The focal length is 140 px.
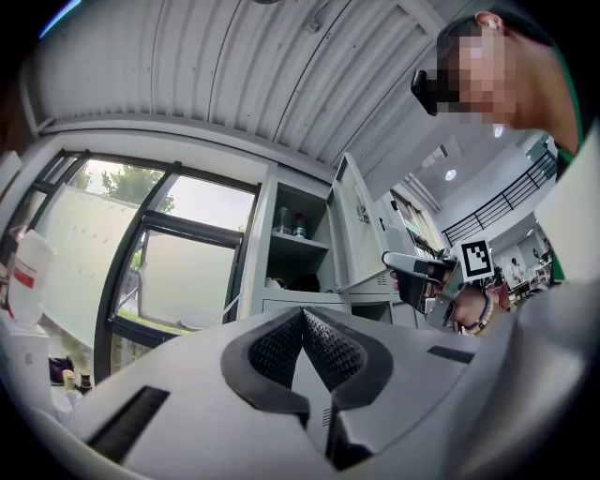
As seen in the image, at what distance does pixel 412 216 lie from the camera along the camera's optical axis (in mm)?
4205

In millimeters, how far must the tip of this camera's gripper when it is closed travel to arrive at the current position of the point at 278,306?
270

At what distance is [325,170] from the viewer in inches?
60.73

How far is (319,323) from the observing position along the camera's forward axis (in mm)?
86

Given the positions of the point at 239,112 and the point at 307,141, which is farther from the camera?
the point at 307,141

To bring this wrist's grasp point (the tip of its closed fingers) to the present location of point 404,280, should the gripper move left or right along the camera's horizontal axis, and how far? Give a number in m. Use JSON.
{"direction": "right", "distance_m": 0.193}

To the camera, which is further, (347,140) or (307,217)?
(347,140)

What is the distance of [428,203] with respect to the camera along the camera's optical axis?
4.600 meters

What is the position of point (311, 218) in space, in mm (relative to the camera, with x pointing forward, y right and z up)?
(765, 66, 110)

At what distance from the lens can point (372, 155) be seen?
4.794 ft

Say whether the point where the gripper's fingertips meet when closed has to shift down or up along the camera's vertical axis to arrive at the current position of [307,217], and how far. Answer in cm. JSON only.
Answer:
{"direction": "up", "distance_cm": 16.7}

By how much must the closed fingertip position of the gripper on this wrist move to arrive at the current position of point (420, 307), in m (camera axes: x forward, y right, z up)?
(0.090, 0.216, -0.073)

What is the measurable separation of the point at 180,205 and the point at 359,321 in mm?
1552

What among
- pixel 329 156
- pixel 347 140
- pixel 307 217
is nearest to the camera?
pixel 307 217

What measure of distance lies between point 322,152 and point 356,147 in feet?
1.339

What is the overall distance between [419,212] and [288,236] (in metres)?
6.598

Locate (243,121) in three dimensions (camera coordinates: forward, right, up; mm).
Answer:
(1137, -571, 1196)

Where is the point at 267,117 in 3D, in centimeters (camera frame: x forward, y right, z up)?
(112.6, -31.5, 119.8)

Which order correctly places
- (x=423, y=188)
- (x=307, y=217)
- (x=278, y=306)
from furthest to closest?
1. (x=423, y=188)
2. (x=307, y=217)
3. (x=278, y=306)

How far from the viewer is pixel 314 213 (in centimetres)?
72.7

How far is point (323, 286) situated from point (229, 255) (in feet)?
2.915

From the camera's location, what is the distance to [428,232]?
4257 mm

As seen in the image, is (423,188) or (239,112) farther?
(423,188)

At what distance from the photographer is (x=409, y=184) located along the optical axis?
3.982 meters

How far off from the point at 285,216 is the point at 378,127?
1518mm

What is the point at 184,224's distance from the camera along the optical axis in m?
0.937

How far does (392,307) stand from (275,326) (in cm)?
66.7
